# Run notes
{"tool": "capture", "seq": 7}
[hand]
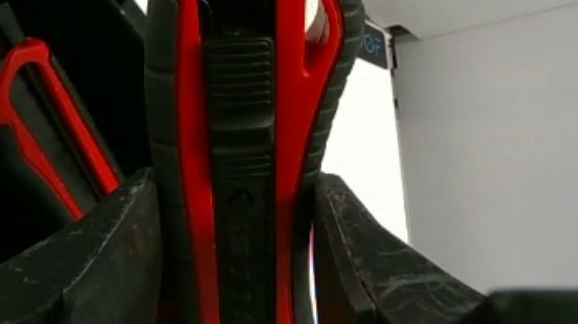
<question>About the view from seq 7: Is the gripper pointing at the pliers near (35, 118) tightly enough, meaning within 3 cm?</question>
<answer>Nope</answer>
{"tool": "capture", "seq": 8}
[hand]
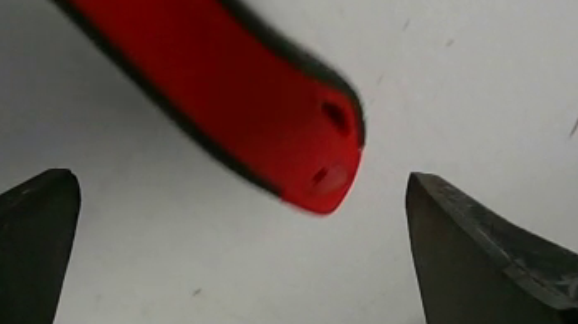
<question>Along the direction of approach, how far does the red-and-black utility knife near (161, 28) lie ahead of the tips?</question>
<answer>2.5 cm</answer>
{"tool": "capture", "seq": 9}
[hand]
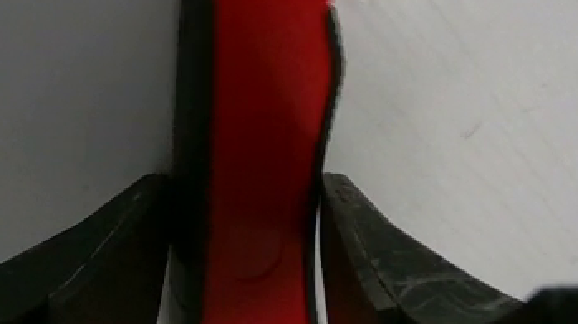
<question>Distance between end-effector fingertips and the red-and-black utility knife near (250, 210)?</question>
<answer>1.6 cm</answer>
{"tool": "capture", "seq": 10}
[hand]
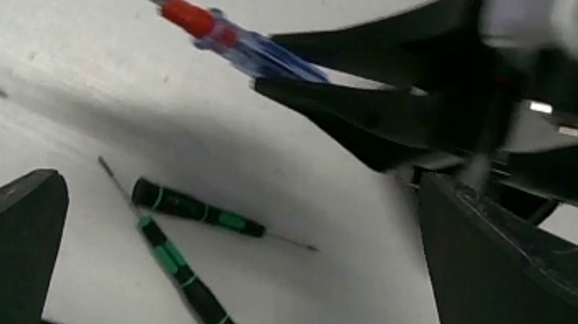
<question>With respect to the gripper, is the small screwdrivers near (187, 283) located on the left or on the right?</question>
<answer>Left</answer>
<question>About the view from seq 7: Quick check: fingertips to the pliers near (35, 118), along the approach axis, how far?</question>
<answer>3.9 cm</answer>
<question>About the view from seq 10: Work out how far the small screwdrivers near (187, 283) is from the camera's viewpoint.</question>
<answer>42.2 cm</answer>
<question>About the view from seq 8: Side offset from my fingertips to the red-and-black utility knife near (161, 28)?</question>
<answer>Left 1.7 cm</answer>
